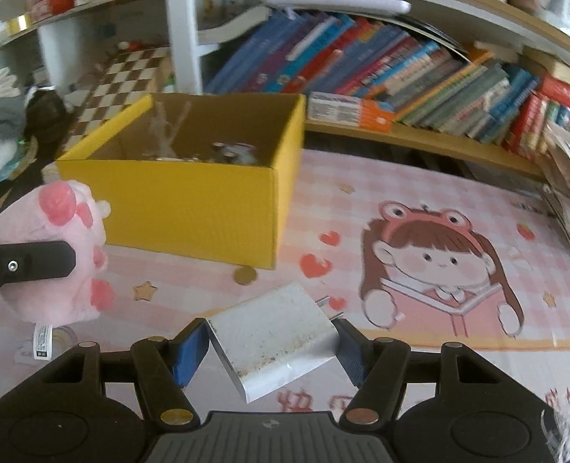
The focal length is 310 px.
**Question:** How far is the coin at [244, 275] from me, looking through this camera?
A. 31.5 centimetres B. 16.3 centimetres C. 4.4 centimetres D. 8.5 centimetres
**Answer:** A.

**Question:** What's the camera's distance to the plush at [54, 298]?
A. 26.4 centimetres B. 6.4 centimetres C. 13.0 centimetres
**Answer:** C.

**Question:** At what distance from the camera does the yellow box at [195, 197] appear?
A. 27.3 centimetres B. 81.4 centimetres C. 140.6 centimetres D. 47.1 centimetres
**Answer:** A.

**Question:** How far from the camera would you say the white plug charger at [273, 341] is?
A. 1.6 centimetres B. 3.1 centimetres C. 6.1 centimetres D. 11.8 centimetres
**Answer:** D.

